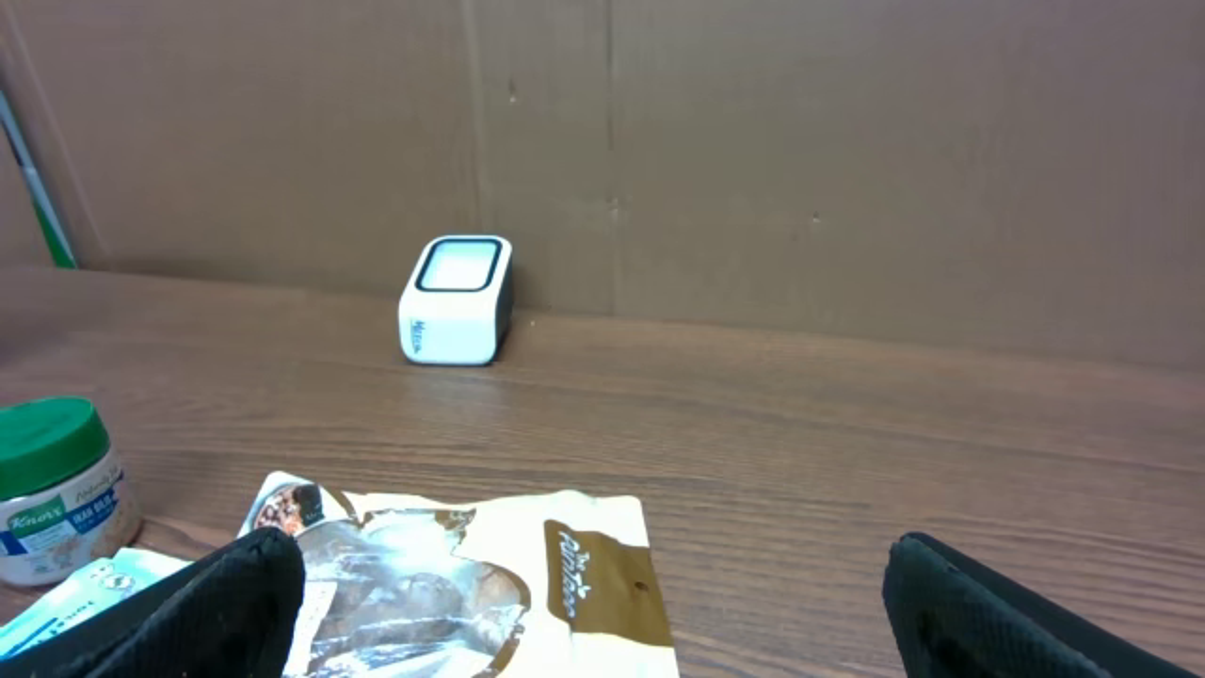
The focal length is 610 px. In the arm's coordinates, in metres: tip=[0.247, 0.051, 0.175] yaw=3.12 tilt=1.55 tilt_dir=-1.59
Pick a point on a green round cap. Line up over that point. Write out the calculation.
Green round cap: at (51, 430)
Where the gripper would land: below the image
Error right in the image ≈ -0.292 m
Error up in the image ≈ 0.196 m
Image right, in the arm's axes = (cos(yaw), sin(yaw)) = (cos(3.12), sin(3.12)) = (-1.000, 0.022)
Image up, in the arm's axes = (-sin(yaw), cos(yaw)) = (-0.022, -1.000)
Move = error right × image right + error up × image up = -0.292 × (-1.000, 0.022) + 0.196 × (-0.022, -1.000) = (0.288, -0.202) m
Goal = tip + move = (0.247, 0.051) + (0.288, -0.202) = (0.535, -0.151) m
Length of the move = √(0.288² + (-0.202)²) = 0.352 m
Lined up to begin with (within 0.02 m)? 0.352 ≥ 0.02, so no
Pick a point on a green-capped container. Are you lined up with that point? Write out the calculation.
Green-capped container: at (68, 507)
Where the gripper would land: below the image
Error right in the image ≈ -0.285 m
Error up in the image ≈ 0.179 m
Image right, in the arm's axes = (cos(yaw), sin(yaw)) = (cos(3.12), sin(3.12)) = (-1.000, 0.022)
Image up, in the arm's axes = (-sin(yaw), cos(yaw)) = (-0.022, -1.000)
Move = error right × image right + error up × image up = -0.285 × (-1.000, 0.022) + 0.179 × (-0.022, -1.000) = (0.281, -0.185) m
Goal = tip + move = (0.247, 0.051) + (0.281, -0.185) = (0.528, -0.134) m
Length of the move = √(0.281² + (-0.185)²) = 0.336 m
Lined up (within 0.02 m)? 0.336 ≥ 0.02, so no
